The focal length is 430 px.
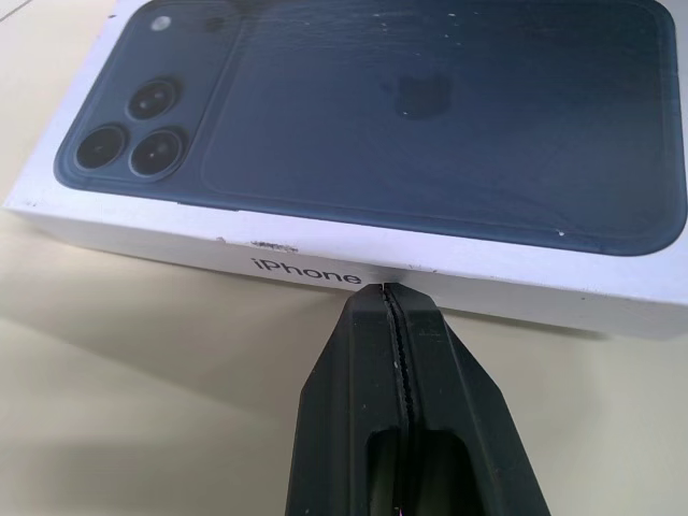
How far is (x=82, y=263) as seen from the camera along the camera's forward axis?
133 millimetres

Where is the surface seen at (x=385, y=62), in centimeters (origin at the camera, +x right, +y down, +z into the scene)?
(1.1, -5.0, 10.8)

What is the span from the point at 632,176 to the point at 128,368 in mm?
129

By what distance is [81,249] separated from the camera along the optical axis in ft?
0.441

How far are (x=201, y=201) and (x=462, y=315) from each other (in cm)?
7.1

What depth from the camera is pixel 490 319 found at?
0.110 meters

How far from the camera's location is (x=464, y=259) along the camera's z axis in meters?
0.085

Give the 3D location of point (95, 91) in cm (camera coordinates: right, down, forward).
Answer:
(-7.4, -5.0, 12.5)

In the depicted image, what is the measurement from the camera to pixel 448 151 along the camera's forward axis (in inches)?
3.72

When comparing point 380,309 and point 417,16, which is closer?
point 380,309

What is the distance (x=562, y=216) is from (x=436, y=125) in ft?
0.113

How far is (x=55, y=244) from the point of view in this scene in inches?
5.40

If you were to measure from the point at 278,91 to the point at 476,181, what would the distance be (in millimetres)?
56

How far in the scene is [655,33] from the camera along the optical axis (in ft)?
0.318

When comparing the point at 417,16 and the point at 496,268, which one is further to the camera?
the point at 417,16

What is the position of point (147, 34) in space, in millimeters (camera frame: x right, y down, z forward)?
(-61, -70, 130)

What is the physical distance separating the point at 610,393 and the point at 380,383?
0.240ft

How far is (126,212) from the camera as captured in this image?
0.105m

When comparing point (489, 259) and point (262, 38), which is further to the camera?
point (262, 38)

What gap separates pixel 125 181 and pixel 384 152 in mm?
67

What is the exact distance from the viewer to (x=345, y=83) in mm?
107

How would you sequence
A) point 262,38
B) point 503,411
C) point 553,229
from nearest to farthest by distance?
point 503,411 → point 553,229 → point 262,38

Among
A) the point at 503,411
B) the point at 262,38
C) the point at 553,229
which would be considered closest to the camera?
the point at 503,411
